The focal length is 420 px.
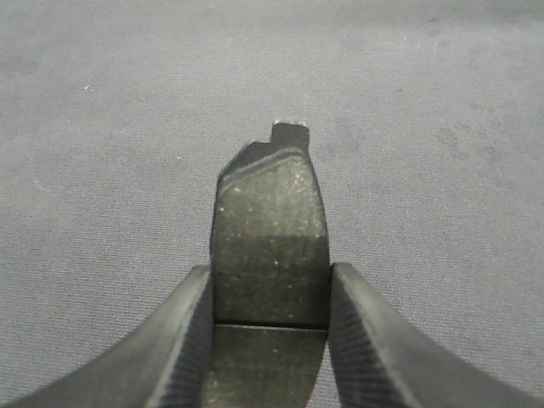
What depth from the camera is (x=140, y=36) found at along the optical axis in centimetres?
57.6

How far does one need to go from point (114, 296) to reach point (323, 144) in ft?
0.786

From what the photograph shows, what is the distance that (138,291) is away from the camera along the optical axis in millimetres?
342

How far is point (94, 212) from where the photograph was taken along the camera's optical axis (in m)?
0.394

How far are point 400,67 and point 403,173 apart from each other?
6.44 inches

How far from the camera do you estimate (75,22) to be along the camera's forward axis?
0.610 metres

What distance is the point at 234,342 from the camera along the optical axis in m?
0.120

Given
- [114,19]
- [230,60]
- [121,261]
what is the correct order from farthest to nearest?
[114,19] > [230,60] > [121,261]

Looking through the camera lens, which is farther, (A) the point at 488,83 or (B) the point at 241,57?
(B) the point at 241,57

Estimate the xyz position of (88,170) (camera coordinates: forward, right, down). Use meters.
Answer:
(0.428, -0.188, -0.020)

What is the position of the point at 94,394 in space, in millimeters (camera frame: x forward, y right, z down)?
(63, -27, 31)

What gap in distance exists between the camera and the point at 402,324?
0.287 ft

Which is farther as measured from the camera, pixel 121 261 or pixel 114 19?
pixel 114 19

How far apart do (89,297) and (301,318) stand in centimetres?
27.6

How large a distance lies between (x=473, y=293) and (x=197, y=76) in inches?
14.90

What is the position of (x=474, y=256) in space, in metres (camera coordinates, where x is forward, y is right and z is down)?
(0.341, 0.162, 0.053)

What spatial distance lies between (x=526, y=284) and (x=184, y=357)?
12.79 inches

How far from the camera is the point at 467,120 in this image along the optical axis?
43.5cm

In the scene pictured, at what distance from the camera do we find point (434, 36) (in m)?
0.528

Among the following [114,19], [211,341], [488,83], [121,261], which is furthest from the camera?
[114,19]

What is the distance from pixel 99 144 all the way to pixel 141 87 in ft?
0.313

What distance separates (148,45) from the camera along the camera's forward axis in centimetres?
56.0

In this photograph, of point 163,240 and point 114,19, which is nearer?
point 163,240
